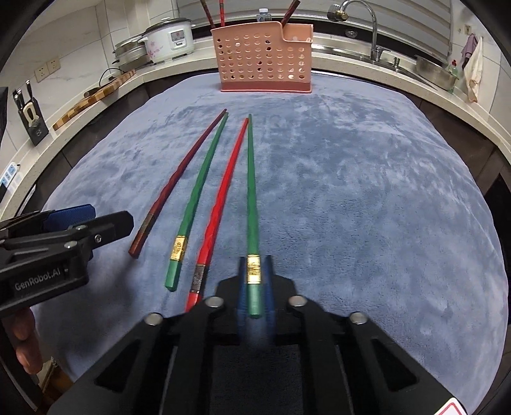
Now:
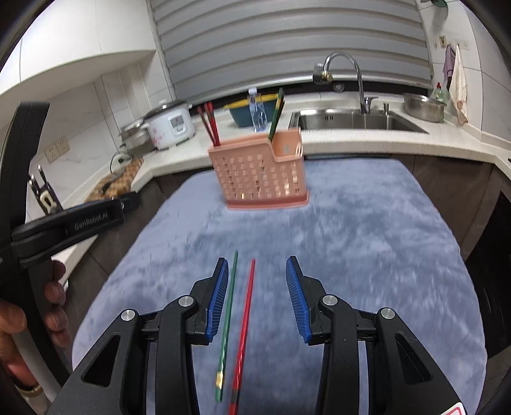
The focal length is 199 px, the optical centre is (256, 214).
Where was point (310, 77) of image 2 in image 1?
[324, 17]
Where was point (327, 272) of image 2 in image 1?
[337, 134]
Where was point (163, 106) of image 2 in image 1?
[165, 21]
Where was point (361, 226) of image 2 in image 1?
[370, 114]
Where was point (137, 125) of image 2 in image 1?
[134, 41]
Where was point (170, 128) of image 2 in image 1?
[169, 41]
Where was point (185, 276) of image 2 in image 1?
[161, 138]
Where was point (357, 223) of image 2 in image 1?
[366, 111]
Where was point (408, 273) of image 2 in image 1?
[426, 163]
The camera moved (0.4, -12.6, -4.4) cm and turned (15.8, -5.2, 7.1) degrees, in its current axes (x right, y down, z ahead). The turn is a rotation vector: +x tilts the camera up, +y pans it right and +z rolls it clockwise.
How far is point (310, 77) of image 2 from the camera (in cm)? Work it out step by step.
Same point in image 1: (324, 17)
Lens distortion: too large to triangulate
Estimated depth ≈ 87.4 cm
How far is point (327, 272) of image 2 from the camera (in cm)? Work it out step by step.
Same point in image 1: (337, 134)
Lens distortion: too large to triangulate
Estimated depth ≈ 25.6 cm
